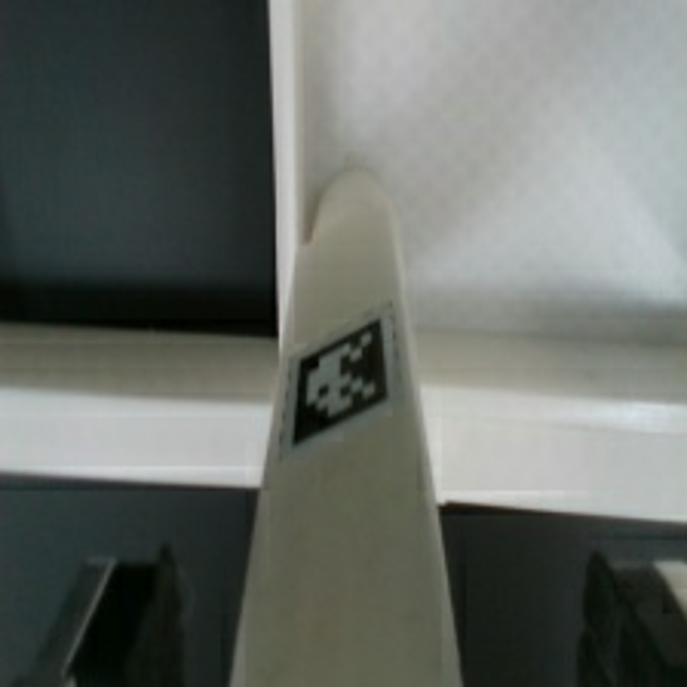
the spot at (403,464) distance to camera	8.6 cm.
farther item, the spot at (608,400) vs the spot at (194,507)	The spot at (194,507).
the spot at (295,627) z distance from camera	7.2 cm.
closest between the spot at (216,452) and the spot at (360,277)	The spot at (360,277).
